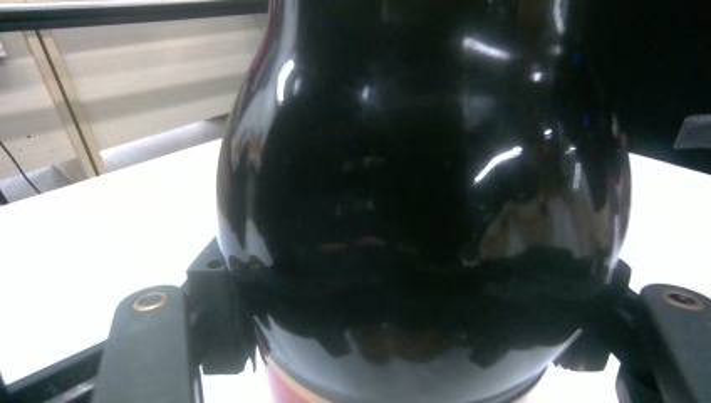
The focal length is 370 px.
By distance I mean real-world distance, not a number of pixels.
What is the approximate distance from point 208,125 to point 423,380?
6.568ft

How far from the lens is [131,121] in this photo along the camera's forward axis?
1.34m

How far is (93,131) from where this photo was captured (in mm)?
1256

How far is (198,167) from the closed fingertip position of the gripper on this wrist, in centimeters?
36.8

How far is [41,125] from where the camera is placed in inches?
44.72

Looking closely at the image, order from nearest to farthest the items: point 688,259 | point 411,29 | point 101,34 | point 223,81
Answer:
point 411,29
point 688,259
point 101,34
point 223,81

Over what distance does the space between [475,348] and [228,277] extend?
0.05 metres

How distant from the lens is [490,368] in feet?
0.22

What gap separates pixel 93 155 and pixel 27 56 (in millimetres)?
349

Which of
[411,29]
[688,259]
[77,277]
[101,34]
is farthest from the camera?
[101,34]

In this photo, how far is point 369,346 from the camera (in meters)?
0.07

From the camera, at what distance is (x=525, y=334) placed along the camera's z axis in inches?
2.48

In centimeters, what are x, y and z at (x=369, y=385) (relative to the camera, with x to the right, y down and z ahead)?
(0.3, 3.6, 7.1)

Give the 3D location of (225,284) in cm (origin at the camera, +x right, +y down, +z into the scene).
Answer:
(-2.7, 1.7, 7.6)

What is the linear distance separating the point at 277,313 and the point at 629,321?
0.220 ft

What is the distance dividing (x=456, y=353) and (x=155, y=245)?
0.935 feet

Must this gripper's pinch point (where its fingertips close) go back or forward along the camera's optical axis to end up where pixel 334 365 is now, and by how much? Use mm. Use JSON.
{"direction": "back", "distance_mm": 43}

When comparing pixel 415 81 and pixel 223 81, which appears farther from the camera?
pixel 223 81

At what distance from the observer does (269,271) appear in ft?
0.22

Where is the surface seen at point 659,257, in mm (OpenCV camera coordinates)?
(254, 47, 302)

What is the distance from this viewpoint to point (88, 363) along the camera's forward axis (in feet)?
0.20

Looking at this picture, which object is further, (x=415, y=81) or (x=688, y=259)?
(x=688, y=259)

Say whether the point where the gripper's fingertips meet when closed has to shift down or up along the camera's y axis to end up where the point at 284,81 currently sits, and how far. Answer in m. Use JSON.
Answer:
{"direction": "up", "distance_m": 0.027}

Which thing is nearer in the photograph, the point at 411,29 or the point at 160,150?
the point at 411,29

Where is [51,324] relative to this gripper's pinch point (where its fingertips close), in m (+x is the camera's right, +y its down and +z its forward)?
(-0.199, 0.069, 0.111)

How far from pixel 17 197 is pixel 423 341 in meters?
1.85

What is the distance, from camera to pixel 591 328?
71 mm
